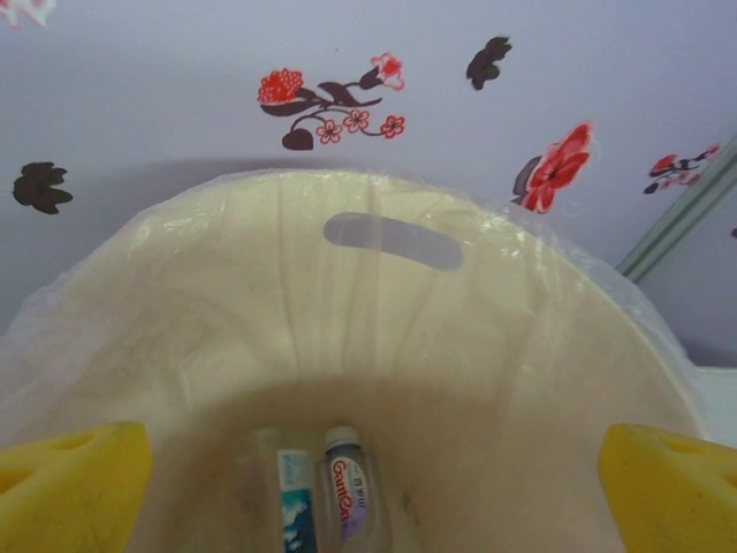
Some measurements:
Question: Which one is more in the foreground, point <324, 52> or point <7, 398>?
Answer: Point <7, 398>.

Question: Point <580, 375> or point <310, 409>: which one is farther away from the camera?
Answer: Point <310, 409>.

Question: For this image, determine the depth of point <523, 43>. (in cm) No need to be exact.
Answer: About 35 cm.

